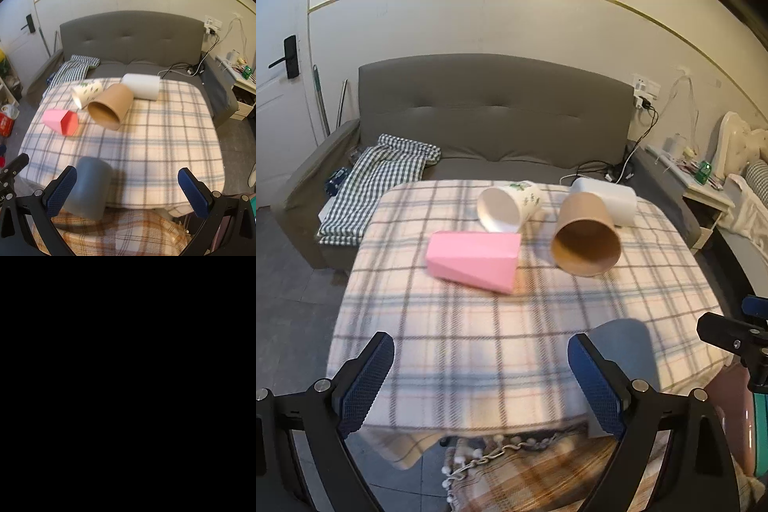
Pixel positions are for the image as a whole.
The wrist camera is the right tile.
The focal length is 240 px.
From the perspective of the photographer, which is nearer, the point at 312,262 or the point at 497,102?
the point at 312,262

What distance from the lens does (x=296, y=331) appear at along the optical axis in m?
0.613

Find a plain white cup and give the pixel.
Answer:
(607, 201)

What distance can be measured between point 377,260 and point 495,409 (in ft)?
0.739

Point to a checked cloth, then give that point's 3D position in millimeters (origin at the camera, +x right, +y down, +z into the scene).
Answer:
(379, 174), at (-422, -277, 673)

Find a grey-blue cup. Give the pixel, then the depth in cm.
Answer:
[623, 342], 18.8 cm

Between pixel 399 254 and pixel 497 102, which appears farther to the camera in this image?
pixel 497 102

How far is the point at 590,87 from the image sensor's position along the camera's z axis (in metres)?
0.775

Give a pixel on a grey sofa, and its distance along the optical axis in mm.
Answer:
(490, 118), 836 mm

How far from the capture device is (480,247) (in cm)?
23.9

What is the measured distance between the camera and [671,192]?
28.79 inches

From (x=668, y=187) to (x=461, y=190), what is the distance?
783mm

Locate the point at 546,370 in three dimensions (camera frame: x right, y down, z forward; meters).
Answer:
(0.037, 0.111, 0.218)

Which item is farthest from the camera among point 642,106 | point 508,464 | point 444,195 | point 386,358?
point 642,106

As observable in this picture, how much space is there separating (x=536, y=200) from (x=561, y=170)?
693 millimetres

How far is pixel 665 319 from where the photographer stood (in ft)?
0.926

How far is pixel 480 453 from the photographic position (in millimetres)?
175

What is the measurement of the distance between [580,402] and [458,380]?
12.1cm

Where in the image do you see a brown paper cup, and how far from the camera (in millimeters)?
(585,240), 353 millimeters

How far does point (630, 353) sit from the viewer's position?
18.0 centimetres

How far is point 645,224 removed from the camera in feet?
1.402

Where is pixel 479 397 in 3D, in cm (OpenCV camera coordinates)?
(-2.6, 12.7, 19.0)

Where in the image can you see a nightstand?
(700, 189)
